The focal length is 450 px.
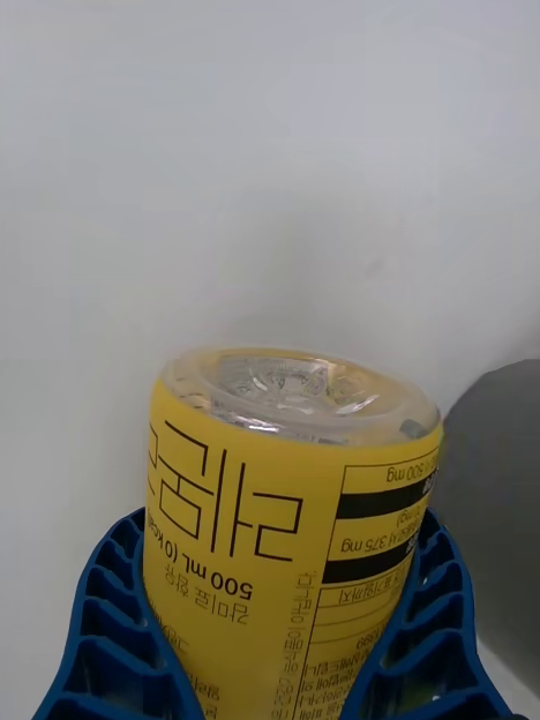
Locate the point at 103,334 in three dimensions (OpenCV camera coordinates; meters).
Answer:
(-0.069, -0.011, 0.186)

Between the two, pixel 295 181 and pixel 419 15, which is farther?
pixel 419 15

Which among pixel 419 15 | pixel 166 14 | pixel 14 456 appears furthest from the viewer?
pixel 419 15

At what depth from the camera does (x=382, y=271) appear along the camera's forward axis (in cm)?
22.3

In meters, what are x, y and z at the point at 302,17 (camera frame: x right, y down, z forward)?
(0.016, -0.165, 0.216)

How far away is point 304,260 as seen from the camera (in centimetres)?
21.1

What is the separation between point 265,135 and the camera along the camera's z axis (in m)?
0.208

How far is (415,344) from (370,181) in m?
0.084

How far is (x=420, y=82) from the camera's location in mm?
233

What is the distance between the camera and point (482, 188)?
24.2 cm

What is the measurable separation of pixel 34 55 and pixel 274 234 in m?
0.121

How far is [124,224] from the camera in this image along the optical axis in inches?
7.45

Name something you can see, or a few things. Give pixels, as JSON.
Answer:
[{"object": "plastic bottle", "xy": [285, 510]}]

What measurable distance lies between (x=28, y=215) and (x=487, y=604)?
24.1 cm

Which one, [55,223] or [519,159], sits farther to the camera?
[519,159]

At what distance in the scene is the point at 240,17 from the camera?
0.679ft

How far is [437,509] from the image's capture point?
0.210m

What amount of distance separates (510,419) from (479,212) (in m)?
0.118
